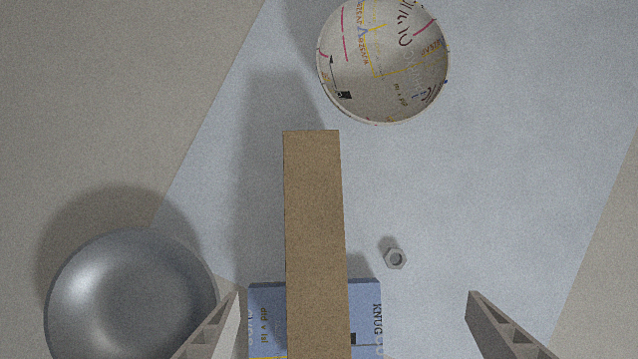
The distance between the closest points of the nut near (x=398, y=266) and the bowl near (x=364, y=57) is 0.097 m.
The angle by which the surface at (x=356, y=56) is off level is 0 degrees.
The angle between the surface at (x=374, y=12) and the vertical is 31 degrees.
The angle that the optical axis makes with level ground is 86 degrees.
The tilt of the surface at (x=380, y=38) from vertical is 56 degrees.
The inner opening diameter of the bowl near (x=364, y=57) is 0.097 m.
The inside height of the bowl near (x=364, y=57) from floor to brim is 0.034 m.
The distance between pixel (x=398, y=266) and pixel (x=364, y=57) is 0.174 m.
